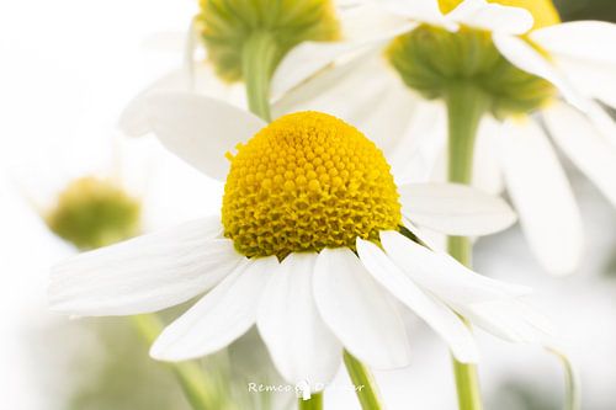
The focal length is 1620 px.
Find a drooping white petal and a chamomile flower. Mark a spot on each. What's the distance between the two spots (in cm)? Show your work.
Drooping white petal: at (144, 272), depth ≈ 8.0 cm
Chamomile flower: at (301, 251), depth ≈ 8.1 cm
Offset across the image ≈ 0.8 cm
Depth offset = 8.1 - 8.0 = 0.1 cm
Total distance = √(offset across the image² + depth offset²) = √(0.8² + 0.1²) = 0.8 cm
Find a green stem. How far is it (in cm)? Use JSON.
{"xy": [463, 172], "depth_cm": 9.7}
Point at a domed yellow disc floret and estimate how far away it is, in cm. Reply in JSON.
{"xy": [307, 188], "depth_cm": 8.1}
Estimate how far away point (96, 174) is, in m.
0.113
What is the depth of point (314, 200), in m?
0.082
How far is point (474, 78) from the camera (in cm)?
10.4
